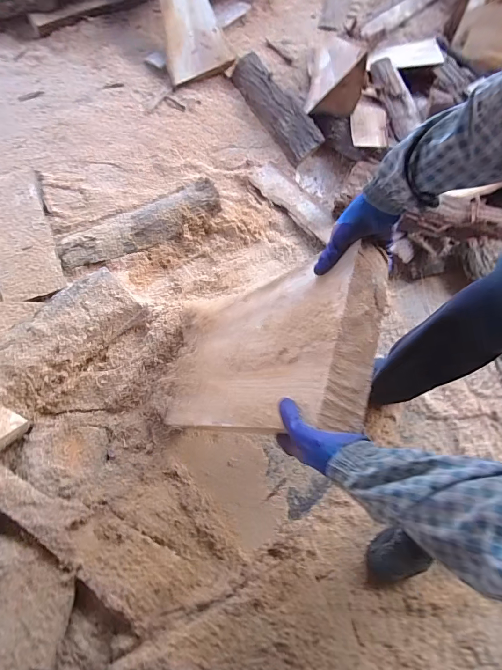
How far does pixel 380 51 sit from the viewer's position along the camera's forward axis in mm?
1371

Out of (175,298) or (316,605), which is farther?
(175,298)

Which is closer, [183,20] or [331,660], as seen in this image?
[331,660]

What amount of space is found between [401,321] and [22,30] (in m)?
1.85

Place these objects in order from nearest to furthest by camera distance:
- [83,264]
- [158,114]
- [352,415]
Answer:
1. [352,415]
2. [83,264]
3. [158,114]

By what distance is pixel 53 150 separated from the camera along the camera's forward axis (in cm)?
115.7

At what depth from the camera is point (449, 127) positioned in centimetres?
41.3

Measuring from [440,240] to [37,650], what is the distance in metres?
1.41

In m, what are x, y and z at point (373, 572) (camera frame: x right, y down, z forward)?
(0.277, 0.550, 0.842)

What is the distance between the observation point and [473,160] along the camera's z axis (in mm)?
397

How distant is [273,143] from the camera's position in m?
1.26

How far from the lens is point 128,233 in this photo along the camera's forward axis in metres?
1.04

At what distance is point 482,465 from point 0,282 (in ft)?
3.79

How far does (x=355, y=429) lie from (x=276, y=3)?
1918mm

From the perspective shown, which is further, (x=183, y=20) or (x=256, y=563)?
(x=183, y=20)

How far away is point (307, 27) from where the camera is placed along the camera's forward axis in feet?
4.93

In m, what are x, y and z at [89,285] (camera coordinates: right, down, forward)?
(-0.446, -0.135, 0.919)

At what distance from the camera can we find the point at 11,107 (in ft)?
3.99

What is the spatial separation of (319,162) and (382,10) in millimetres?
897

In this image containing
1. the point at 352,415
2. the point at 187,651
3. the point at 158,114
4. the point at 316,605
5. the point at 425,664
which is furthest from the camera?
the point at 158,114

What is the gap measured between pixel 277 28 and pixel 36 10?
3.261ft

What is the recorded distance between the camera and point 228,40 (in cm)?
139.6

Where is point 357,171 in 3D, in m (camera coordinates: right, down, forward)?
(0.327, -0.515, 1.127)
